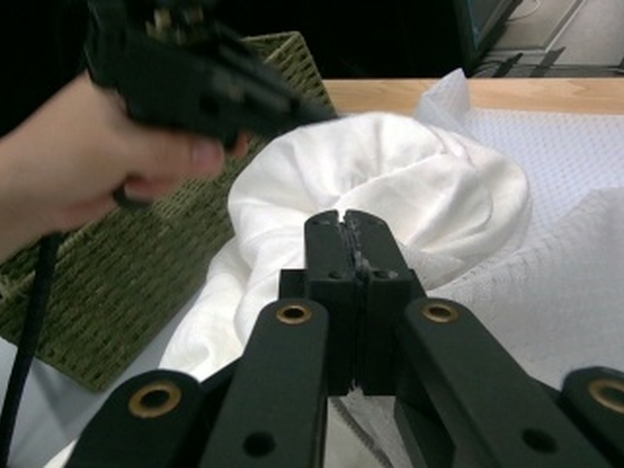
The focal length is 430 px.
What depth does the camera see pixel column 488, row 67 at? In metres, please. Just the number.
1.649
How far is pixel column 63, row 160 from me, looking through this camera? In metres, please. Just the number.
0.207
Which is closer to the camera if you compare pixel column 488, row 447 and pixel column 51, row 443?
pixel column 488, row 447
